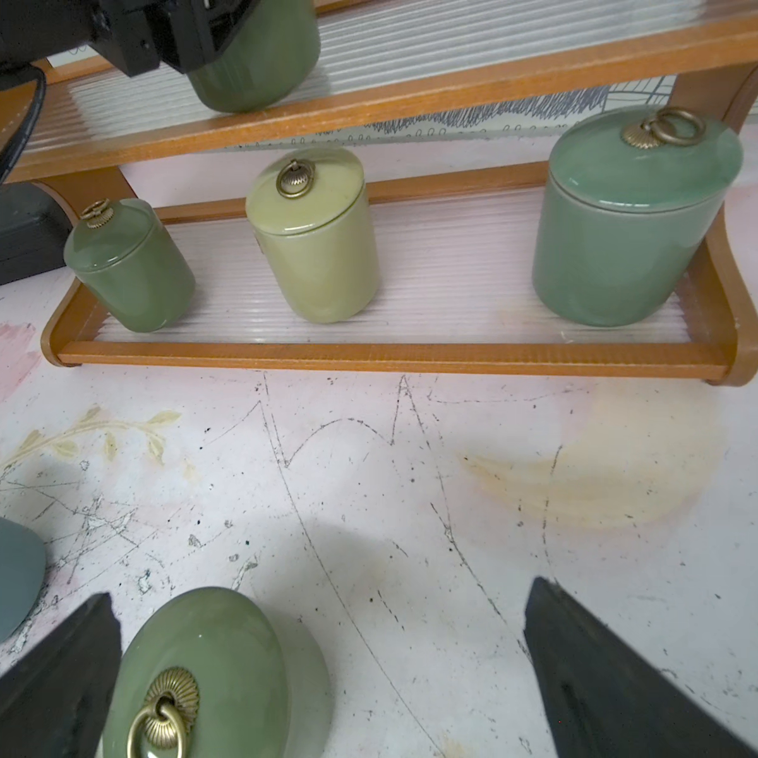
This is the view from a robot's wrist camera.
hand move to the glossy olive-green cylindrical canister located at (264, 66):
29 millimetres left; 120 millimetres up; 188 millimetres forward
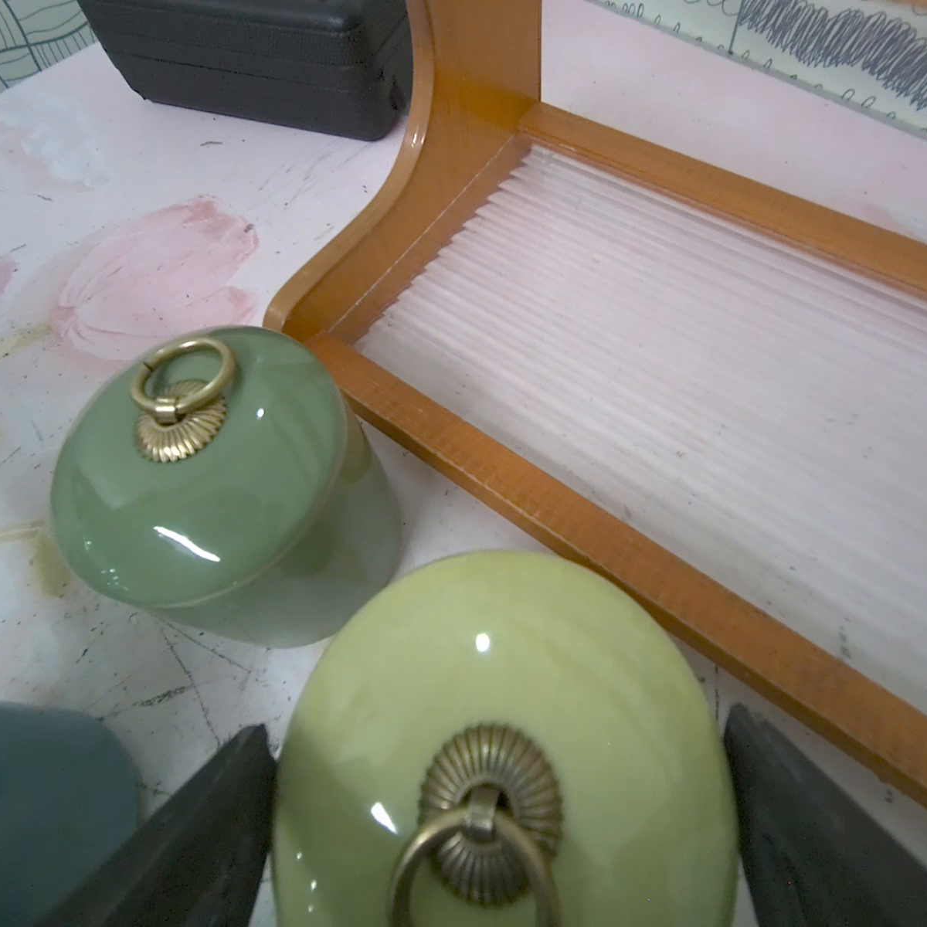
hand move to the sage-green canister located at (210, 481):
66 millimetres left; 29 millimetres up; 41 millimetres forward
